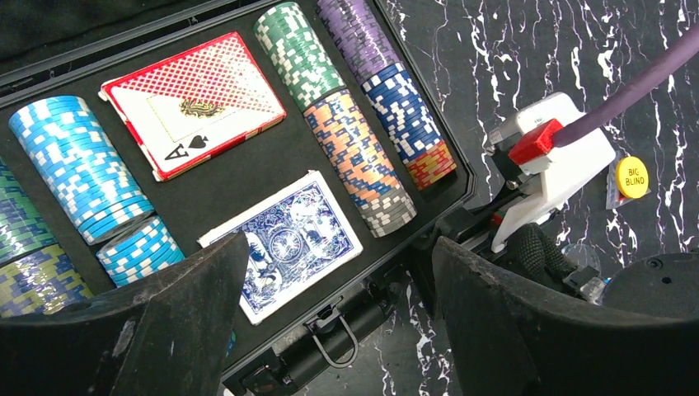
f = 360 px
[request] How far from the camera would you say the yellow disc is, in inches?
[reply] 16.5
[request] Determine the physical width of the red card deck seen at (194,99). (in inches)
[reply] 3.5
[request] How much distance separates the camera from the red card deck seen at (194,99), in inches?
[reply] 8.8
[request] Depth reading at the blue card deck seen at (283,242), in inches?
[reply] 9.2
